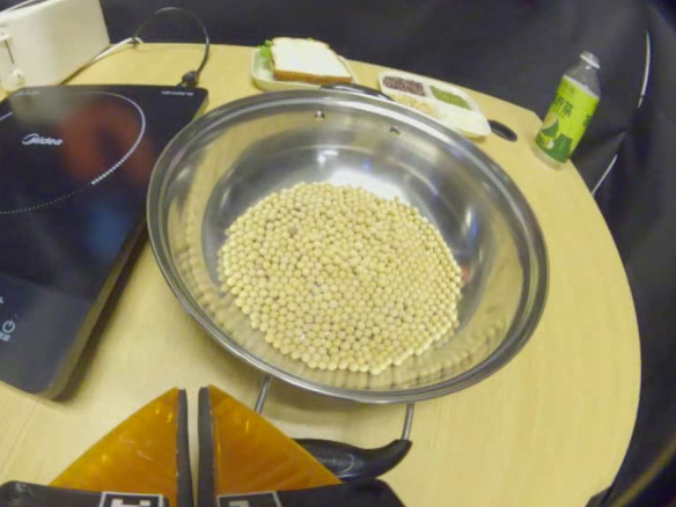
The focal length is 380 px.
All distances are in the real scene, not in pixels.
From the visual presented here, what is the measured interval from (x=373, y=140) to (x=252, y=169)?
12.2 cm

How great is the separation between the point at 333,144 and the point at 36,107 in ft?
1.046

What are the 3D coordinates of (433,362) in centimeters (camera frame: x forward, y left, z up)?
(23.1, -6.8, -7.8)

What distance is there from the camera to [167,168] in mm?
226

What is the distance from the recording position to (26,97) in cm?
27.7

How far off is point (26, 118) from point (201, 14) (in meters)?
0.515

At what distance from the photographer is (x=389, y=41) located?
0.669 meters

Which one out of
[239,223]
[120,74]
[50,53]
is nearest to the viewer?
[239,223]

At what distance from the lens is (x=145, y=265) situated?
0.808 ft

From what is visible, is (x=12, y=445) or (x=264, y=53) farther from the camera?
(x=264, y=53)

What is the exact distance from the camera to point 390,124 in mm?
334

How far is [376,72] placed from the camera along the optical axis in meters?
0.587

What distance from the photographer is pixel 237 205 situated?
286mm

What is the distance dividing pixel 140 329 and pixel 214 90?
40.1cm

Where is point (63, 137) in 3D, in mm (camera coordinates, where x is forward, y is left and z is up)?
(248, 233, 123)

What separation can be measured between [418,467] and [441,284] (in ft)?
0.502

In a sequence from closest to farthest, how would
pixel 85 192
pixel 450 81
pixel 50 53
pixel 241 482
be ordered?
pixel 241 482 < pixel 85 192 < pixel 50 53 < pixel 450 81

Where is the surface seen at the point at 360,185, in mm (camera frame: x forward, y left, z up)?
(340, -23, 69)

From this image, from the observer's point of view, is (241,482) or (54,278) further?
(54,278)

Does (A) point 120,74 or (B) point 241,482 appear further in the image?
(A) point 120,74

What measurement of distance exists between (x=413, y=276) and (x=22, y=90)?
48.5 cm

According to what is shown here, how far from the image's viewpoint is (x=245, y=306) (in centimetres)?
23.8

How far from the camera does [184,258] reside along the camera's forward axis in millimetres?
207
